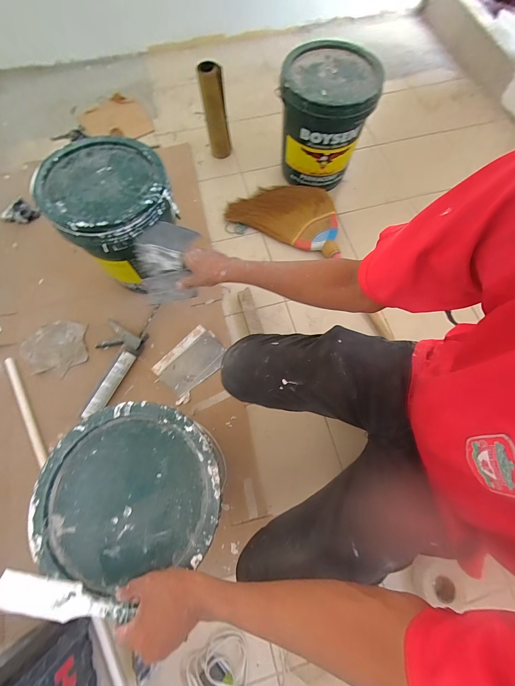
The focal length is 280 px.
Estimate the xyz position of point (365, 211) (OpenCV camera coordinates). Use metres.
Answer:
(0.429, -0.521, 1.109)

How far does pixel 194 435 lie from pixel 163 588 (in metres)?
0.204

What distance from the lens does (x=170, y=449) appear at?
19.25 inches

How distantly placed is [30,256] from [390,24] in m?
2.143

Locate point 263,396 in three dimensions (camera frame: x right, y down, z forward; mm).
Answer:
(10, 96, 510)

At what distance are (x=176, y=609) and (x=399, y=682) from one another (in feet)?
0.860

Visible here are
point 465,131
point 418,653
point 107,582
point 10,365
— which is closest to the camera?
point 418,653

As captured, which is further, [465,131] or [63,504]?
[465,131]

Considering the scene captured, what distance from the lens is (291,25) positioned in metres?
1.467

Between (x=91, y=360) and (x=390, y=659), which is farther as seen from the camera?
(x=91, y=360)

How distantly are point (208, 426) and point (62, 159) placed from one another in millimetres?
821

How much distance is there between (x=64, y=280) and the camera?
0.965 meters

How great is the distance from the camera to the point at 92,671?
63.2 centimetres

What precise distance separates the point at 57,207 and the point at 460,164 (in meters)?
1.560

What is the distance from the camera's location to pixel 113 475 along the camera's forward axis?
482 mm

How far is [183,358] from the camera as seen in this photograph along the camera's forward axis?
0.880 metres

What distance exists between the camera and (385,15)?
4.845 ft

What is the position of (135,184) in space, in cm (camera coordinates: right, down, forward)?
(-31.1, -40.4, 71.3)

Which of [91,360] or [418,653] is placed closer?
[418,653]

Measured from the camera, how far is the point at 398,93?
1337 millimetres

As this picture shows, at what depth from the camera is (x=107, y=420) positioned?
501 mm

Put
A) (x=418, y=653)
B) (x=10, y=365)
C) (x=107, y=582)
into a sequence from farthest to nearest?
(x=10, y=365) → (x=107, y=582) → (x=418, y=653)

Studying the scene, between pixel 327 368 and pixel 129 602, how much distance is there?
17.67 inches
